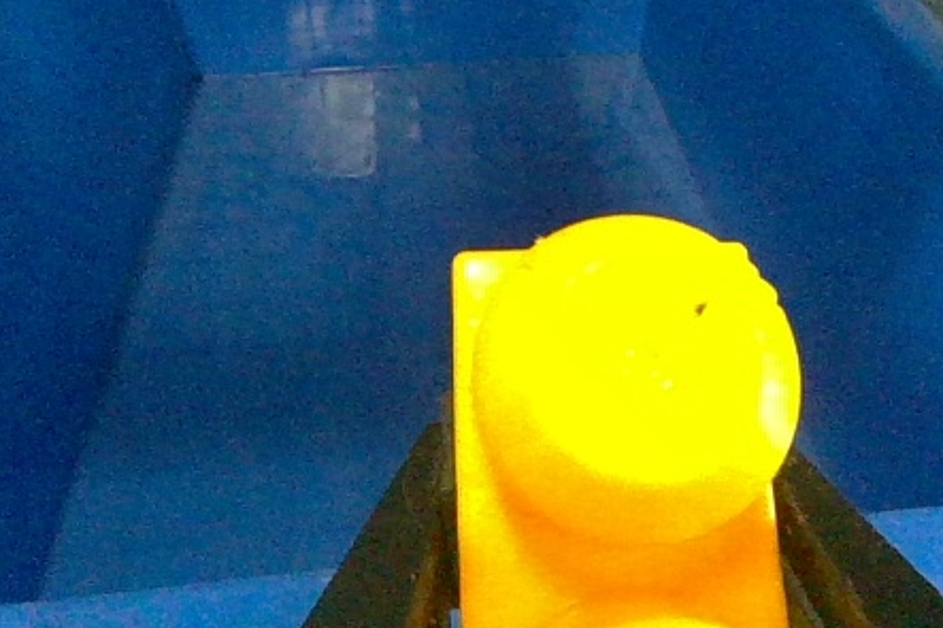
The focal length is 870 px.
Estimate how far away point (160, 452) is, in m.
0.367
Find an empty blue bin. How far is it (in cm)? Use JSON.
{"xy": [371, 182], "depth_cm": 50.8}
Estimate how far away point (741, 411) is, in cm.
6.7
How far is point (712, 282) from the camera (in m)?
0.074
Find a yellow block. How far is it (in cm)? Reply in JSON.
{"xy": [629, 477], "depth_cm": 6.5}
